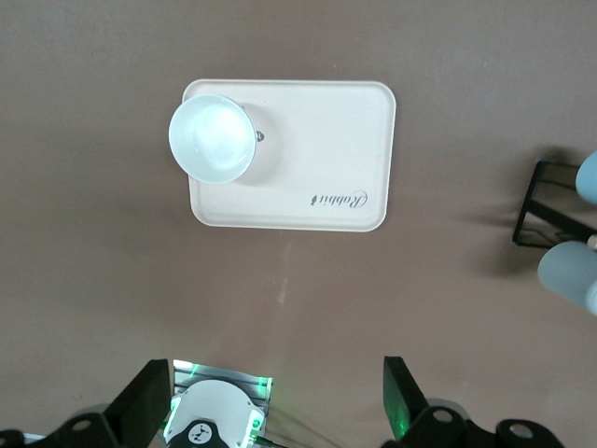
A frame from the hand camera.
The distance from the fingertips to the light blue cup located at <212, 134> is forty-three centimetres.
